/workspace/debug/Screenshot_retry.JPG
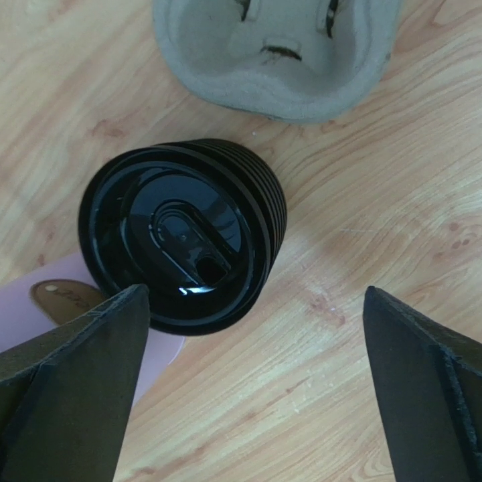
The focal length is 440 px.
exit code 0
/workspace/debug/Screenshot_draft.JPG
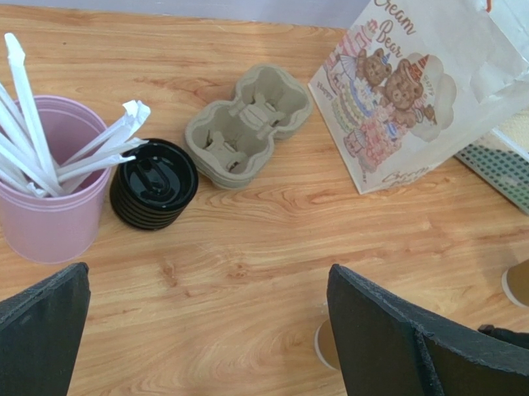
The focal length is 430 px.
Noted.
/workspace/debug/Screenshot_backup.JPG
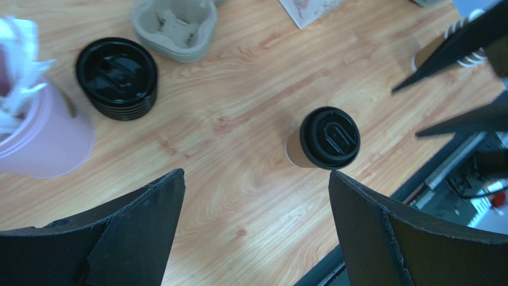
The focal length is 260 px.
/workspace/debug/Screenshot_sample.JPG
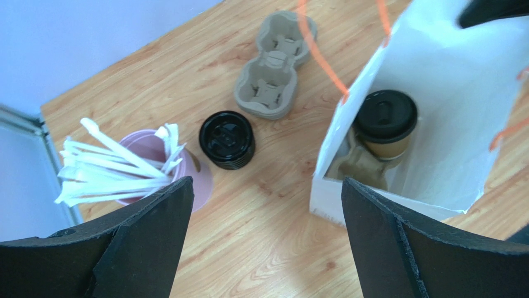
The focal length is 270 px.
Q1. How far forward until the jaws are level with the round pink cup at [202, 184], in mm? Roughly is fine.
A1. 159

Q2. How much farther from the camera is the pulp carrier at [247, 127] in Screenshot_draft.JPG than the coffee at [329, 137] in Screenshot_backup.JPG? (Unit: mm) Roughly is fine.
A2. 215

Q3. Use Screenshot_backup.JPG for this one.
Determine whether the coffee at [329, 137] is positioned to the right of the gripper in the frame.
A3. yes

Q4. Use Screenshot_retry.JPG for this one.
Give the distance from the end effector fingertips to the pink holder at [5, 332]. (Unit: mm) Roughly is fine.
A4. 113

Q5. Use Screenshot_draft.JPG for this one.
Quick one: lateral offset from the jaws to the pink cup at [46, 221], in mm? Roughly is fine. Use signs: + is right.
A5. -142

